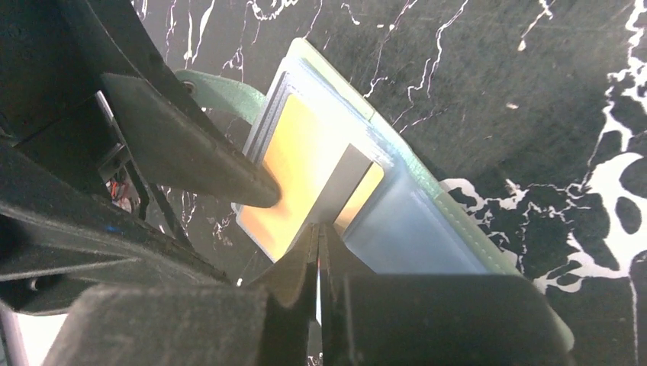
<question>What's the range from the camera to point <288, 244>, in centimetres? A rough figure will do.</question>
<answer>17</answer>
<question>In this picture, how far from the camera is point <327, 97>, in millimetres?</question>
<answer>141</answer>
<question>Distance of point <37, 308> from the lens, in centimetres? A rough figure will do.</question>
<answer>12</answer>
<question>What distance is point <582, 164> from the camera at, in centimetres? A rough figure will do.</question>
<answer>9</answer>
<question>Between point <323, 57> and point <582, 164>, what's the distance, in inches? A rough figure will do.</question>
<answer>4</answer>
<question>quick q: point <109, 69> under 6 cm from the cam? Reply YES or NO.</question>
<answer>NO</answer>
